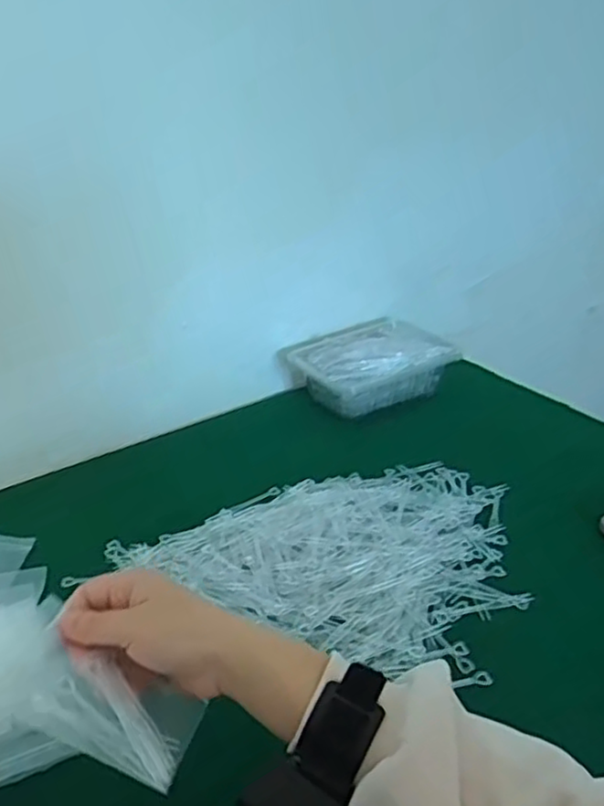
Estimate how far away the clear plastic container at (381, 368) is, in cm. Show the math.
Edges: (307, 390), (450, 343)
True size ≈ 18.4 cm
Apparent size = √((450 − 307)² + (390 − 343)²) = 151 px
Focal length ≈ 710 px
Depth = focal length × true size / apparent size = 710 × 18.4 / 151 = 86.5 cm
